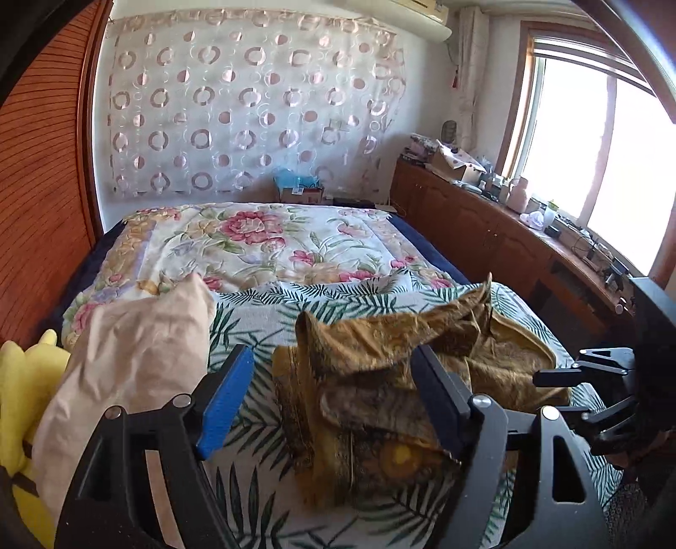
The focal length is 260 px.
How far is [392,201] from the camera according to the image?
216.4cm

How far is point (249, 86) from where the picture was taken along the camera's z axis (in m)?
1.298

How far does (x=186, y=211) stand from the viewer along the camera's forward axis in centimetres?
102.4

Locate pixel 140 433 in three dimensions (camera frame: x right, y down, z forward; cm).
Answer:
(-5.8, 4.6, 5.4)

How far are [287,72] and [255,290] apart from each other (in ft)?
5.151

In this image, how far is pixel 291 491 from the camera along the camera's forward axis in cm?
14.2

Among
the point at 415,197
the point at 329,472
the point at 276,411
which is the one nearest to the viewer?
the point at 329,472

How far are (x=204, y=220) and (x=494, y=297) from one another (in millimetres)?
1069

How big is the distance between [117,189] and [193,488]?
211.7 centimetres

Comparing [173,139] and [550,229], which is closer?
[550,229]

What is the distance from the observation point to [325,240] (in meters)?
1.053

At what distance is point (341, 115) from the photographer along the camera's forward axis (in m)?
1.628

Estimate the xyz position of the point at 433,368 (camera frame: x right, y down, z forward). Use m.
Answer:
(0.038, 0.031, 0.088)

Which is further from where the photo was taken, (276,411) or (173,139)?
(173,139)

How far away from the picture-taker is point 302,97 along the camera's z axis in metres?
1.465

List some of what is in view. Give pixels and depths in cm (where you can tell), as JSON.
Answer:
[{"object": "small gold-brown patterned garment", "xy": [393, 372]}, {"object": "wooden cabinet", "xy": [486, 228], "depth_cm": 132.9}, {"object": "beige pillow", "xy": [127, 363], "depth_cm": 15.6}, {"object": "floral quilt", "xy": [262, 241], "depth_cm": 95.7}, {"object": "palm-leaf sheet", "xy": [258, 321], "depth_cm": 27.4}, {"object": "yellow plush toy", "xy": [21, 380]}]

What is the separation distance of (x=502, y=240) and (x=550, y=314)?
502mm

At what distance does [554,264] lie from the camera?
0.939 m
